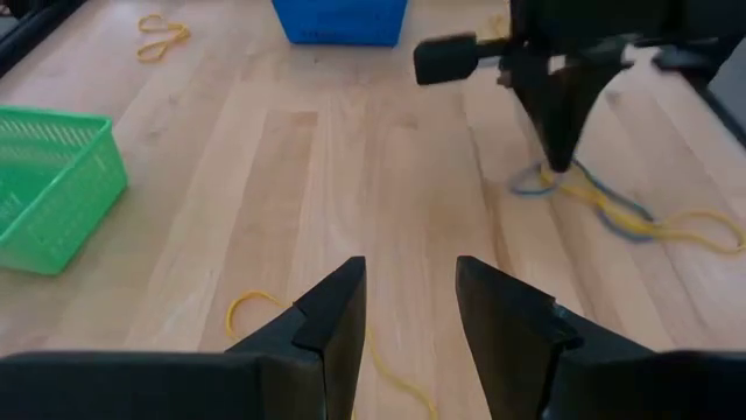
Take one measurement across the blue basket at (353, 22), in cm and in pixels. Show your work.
Real size ≈ 13.2 cm
Edges: (281, 23), (401, 23)
Size in the image = 401 - 281 = 120 px
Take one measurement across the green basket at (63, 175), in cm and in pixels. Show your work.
Real size ≈ 11.1 cm
Edges: (63, 113), (63, 268)
Size in the image = 268 - 113 = 155 px
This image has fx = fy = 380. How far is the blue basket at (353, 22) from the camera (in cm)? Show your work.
Depth = focal length * real size / size in the image = 380 * 13.2 / 120 = 41.8 cm
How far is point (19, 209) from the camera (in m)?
0.289
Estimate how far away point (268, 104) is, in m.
0.367
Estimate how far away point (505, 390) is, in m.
0.076
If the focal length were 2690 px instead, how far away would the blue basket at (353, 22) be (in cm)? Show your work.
Depth = focal length * real size / size in the image = 2690 * 13.2 / 120 = 295.9 cm
